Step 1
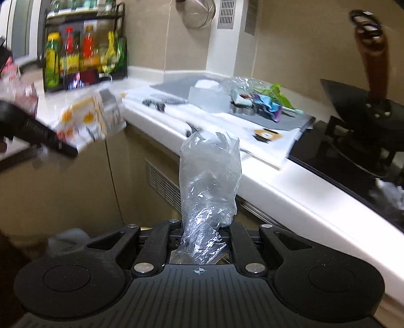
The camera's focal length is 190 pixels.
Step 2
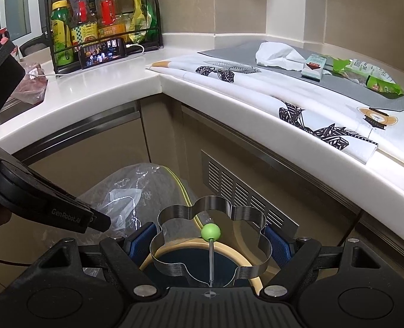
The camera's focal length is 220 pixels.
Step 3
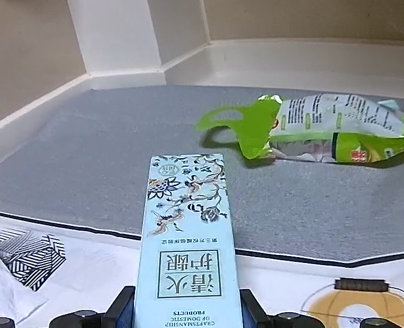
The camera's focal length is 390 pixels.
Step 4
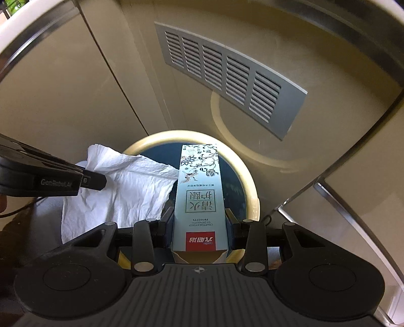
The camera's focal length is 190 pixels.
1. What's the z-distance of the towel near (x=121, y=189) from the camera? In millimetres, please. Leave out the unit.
212
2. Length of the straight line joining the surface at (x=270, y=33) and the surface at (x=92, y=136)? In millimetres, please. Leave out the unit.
427
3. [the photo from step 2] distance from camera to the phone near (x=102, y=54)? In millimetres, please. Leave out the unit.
624
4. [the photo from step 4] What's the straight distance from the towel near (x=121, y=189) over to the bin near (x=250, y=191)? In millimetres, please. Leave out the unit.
199
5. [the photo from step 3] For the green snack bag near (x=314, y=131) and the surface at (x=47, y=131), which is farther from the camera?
surface at (x=47, y=131)
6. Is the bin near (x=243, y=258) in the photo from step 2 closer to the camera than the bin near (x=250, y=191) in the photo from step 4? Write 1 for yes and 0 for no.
0
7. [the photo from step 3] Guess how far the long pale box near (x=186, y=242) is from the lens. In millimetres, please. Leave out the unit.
146
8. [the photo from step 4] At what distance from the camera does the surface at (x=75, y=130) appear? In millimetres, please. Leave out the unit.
350
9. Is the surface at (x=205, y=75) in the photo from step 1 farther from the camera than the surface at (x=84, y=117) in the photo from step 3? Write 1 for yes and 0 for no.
1
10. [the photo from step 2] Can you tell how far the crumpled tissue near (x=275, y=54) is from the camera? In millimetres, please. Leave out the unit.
460
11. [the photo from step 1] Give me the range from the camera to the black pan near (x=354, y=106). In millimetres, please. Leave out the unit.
260
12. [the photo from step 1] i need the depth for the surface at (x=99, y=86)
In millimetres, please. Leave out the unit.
637
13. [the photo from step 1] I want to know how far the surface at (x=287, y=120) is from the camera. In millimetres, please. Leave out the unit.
453
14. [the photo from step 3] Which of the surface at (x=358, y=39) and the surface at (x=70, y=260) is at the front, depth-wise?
surface at (x=70, y=260)
